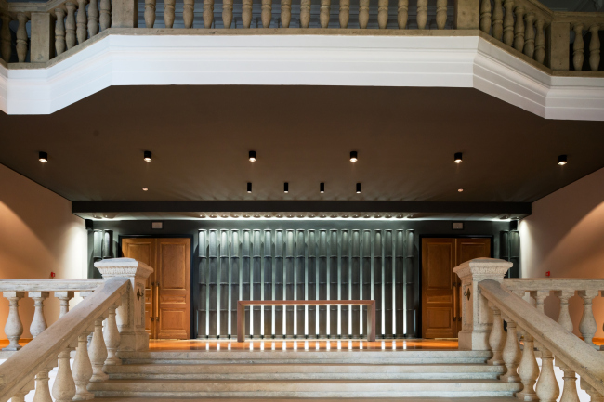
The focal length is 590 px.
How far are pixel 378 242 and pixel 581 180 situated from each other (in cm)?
435

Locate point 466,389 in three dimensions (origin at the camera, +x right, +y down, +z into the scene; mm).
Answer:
(1294, 1479, 4641)

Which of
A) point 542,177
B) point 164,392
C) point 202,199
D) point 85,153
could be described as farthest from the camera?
point 202,199

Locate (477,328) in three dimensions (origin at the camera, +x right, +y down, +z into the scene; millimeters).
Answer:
(1595, 1159, 5387)

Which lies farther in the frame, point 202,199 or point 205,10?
point 202,199

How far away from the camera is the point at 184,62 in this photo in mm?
5230

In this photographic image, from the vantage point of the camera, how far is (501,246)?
40.2 ft

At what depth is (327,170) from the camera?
8.52 meters

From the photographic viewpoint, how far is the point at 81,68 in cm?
550

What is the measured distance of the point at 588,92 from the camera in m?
6.03

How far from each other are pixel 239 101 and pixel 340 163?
2.73 m

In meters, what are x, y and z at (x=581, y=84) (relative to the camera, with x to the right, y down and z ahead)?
(2.83, -1.18, 5.99)

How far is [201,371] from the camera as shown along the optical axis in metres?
4.98

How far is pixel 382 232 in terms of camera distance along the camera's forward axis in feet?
40.6

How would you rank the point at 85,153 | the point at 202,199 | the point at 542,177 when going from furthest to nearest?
the point at 202,199 > the point at 542,177 > the point at 85,153

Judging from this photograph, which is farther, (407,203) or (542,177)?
(407,203)

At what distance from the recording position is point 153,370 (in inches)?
195

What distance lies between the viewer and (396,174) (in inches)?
346

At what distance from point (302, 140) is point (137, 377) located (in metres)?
3.26

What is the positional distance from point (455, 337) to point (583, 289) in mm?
6898

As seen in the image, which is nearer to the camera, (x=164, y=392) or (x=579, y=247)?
(x=164, y=392)

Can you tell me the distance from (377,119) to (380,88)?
0.84 m

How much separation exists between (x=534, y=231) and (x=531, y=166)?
10.8 feet
